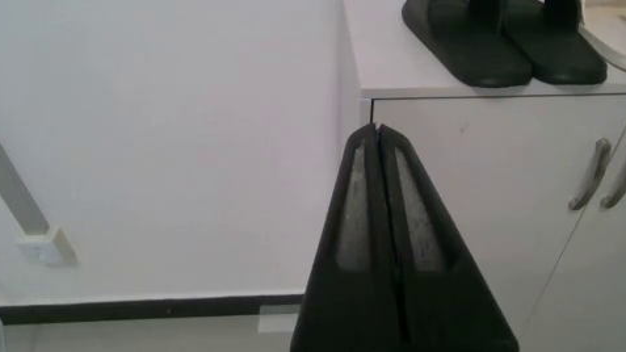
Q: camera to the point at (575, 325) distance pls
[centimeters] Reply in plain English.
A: Its depth is about 59.8 cm.
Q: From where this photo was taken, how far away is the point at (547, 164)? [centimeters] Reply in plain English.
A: The point at (547, 164) sits about 39.3 cm away.
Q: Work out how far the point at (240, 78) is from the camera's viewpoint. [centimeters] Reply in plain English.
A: I'd say 61.8 cm.
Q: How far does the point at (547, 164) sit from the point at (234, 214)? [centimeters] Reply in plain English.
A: That's roughly 54.1 cm.
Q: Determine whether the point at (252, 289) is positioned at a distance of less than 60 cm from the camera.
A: Nope
